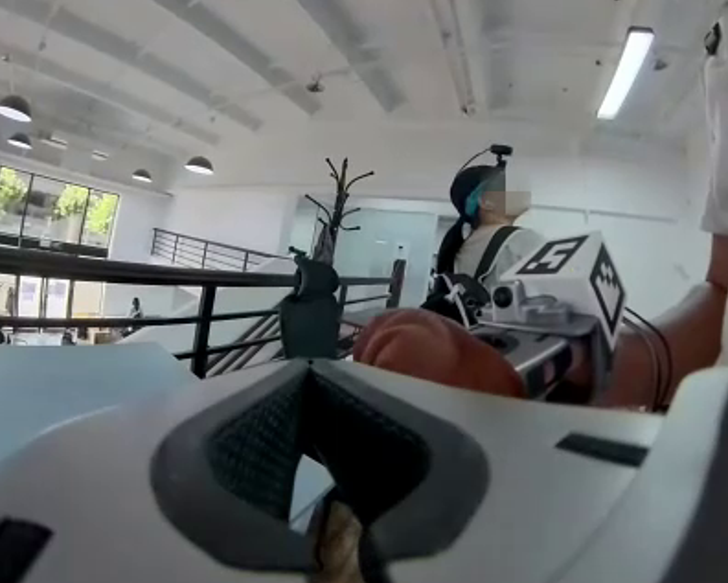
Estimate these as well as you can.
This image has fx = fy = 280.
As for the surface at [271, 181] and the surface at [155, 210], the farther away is the surface at [155, 210].
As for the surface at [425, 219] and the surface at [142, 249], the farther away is the surface at [142, 249].
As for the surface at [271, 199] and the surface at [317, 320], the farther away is the surface at [271, 199].
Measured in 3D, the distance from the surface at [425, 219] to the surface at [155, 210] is 21.4 ft.
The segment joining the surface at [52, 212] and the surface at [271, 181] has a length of 17.8 ft.
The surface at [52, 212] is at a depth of 12.3 ft.
